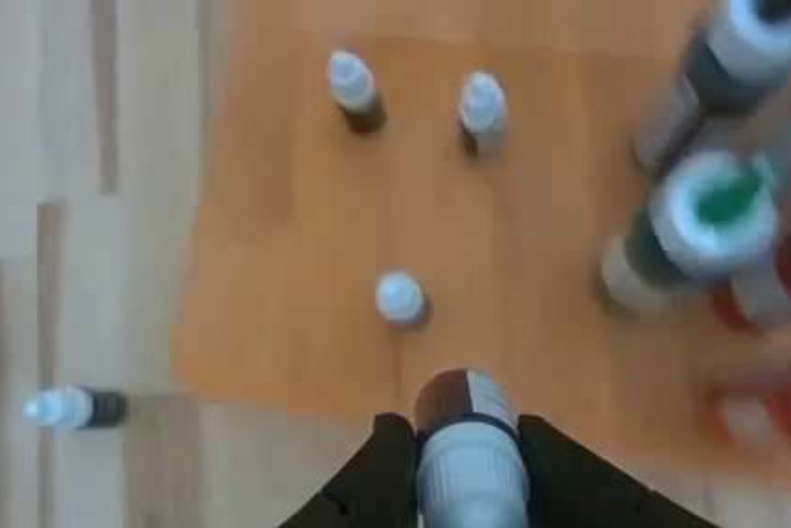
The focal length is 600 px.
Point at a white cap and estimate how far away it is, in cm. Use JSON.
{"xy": [471, 471], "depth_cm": 8.3}
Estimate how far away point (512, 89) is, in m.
0.265
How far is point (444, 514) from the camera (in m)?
0.081
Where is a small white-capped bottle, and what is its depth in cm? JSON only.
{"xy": [70, 407], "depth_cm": 24.0}
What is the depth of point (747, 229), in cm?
15.5
